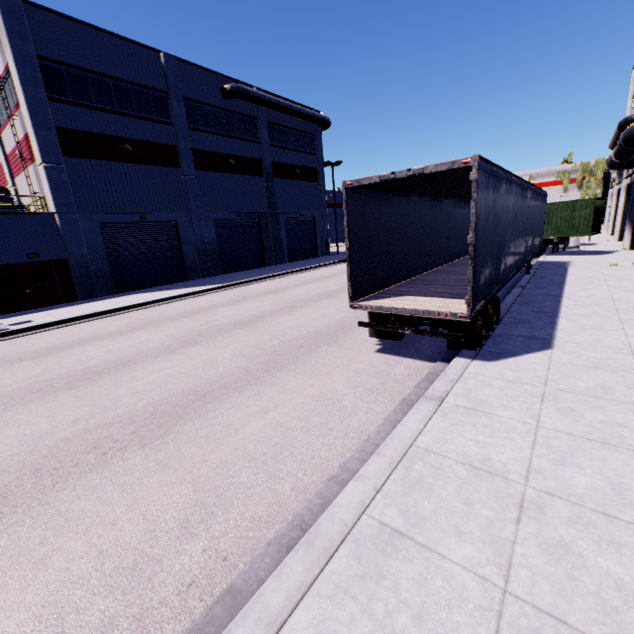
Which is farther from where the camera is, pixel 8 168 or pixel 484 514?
pixel 8 168

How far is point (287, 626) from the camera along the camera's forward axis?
2.34 metres

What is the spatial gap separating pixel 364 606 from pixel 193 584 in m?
1.60

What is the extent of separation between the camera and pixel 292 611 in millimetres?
2420

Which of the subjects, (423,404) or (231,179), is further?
(231,179)

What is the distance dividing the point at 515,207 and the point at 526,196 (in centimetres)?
222

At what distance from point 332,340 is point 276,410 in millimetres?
3756

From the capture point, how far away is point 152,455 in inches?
189

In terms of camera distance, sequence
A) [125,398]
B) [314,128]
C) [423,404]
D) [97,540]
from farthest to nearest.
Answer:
[314,128] → [125,398] → [423,404] → [97,540]

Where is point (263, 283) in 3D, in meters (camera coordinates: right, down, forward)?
(-3.60, -2.21, 21.11)

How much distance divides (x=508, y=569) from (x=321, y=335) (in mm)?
7363

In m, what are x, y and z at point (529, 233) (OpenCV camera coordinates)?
(8.11, -3.20, 12.10)

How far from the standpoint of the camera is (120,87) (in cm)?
1938

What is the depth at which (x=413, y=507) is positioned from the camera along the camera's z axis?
323cm

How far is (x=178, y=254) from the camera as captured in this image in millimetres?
23516

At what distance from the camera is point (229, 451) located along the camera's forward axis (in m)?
4.73

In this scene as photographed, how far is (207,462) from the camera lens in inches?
179

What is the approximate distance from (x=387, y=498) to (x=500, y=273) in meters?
6.85

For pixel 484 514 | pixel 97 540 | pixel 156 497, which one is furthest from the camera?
pixel 156 497

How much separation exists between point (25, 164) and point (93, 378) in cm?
1795

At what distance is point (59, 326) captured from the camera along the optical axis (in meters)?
13.4

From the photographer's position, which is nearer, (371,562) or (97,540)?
(371,562)

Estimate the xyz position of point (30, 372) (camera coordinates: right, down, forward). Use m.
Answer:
(-7.75, 1.51, 8.56)
